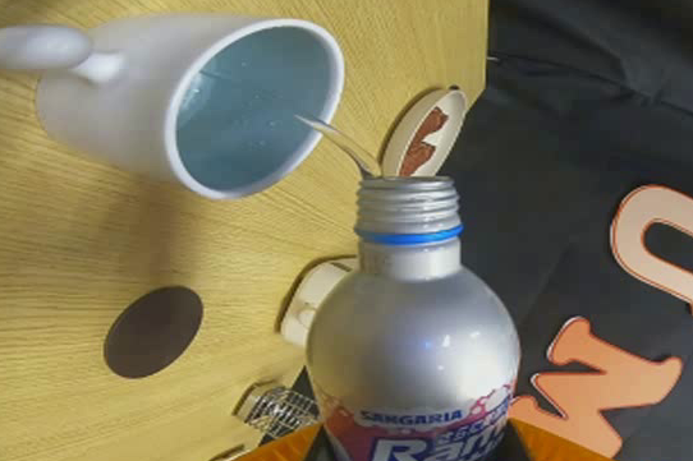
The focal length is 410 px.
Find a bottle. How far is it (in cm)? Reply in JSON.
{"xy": [414, 341], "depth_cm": 10.1}
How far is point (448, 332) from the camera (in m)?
0.103
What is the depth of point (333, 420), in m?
0.118
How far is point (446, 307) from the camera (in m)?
0.105
